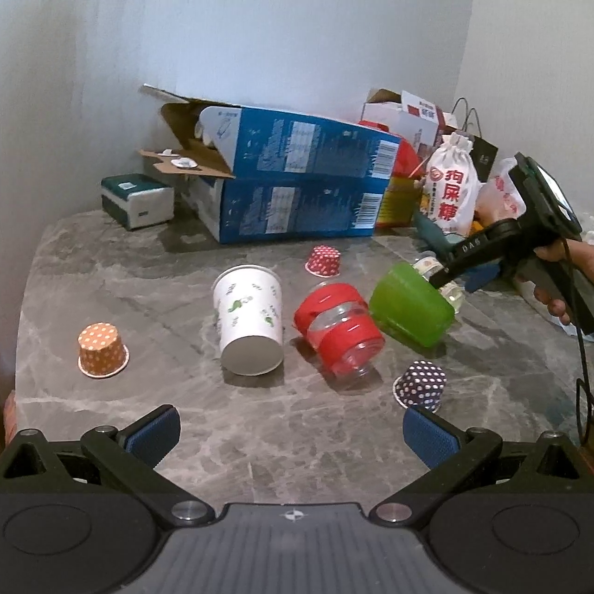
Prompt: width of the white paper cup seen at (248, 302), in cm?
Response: 5.5 cm.

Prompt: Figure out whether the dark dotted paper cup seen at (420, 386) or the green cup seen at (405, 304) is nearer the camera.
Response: The dark dotted paper cup.

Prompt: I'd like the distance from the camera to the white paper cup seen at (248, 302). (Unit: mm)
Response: 290 mm.

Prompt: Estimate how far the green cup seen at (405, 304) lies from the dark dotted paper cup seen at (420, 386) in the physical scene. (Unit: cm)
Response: 10.9 cm.

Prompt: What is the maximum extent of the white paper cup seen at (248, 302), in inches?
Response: 4.0 in.

